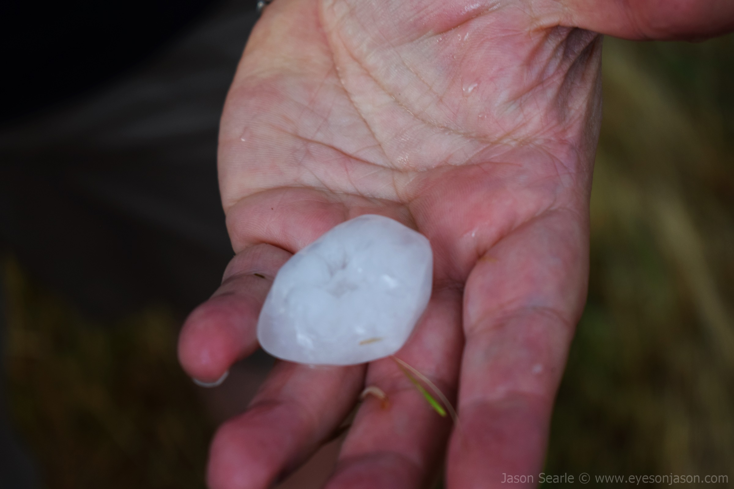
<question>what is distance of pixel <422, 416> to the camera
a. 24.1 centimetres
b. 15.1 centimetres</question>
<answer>b</answer>
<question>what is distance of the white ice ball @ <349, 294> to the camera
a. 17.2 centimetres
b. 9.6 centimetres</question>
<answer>a</answer>
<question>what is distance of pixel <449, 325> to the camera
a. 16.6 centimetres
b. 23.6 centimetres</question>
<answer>a</answer>
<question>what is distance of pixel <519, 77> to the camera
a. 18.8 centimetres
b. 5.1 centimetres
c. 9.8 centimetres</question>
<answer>a</answer>
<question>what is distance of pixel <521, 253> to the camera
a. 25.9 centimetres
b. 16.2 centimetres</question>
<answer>b</answer>
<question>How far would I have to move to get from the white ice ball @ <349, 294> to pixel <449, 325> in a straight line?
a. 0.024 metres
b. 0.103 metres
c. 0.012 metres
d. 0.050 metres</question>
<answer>a</answer>
